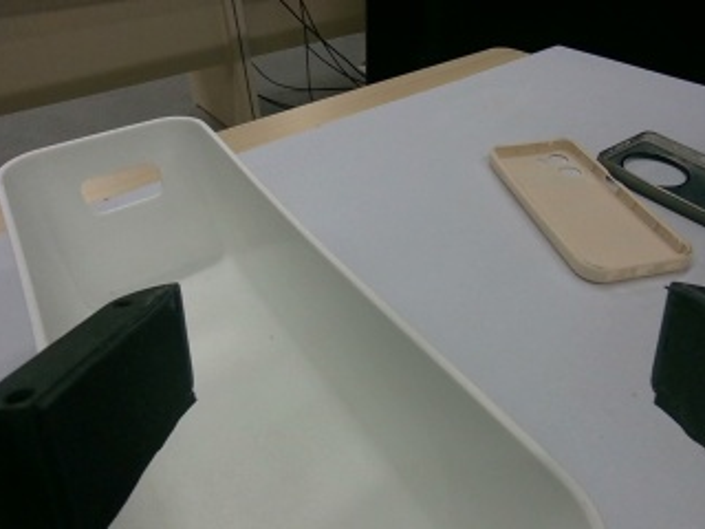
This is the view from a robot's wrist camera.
Tell me how far into the scene the bin at (358, 320) sits, measured from the camera. Tell me briefly.
Answer:
The camera is 174 millimetres from the bin at (358, 320).
How far away does the spot at (642, 503) sit from the point where this was shot? Tell me briefly.
Answer:
It's 191 millimetres away.
Distance of the spot at (223, 400) relative to the bin at (358, 320)? Tell me briefly.
Answer:
The distance is about 104 millimetres.
Which is the more faraway one, the spot at (335, 448) or the spot at (551, 177)? Tell me briefly.
Answer:
Probably the spot at (551, 177).
Camera-to-spot at (450, 448) range? Tell me briefly.
Answer:
I'd estimate 152 millimetres.
Report the depth value at the spot at (223, 400). Tell me briefly.
Answer:
I'd say 240 millimetres.
